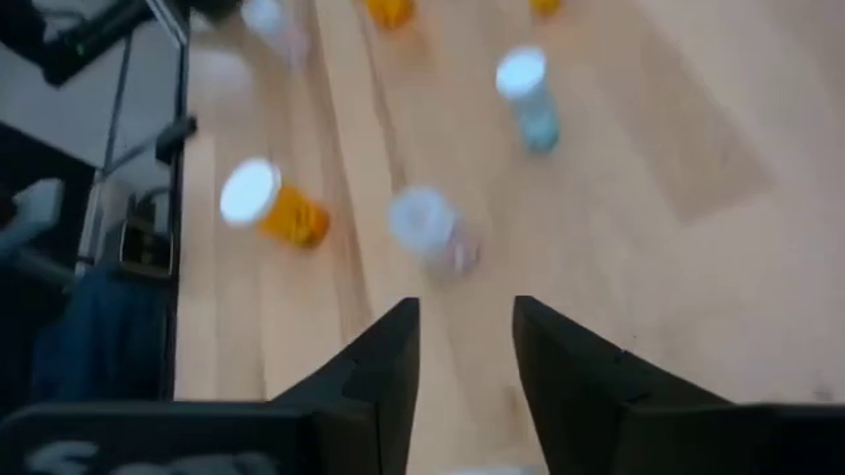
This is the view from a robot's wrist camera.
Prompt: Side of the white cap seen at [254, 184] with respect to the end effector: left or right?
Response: left

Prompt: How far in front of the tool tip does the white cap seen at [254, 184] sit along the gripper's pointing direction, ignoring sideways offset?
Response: 174 millimetres

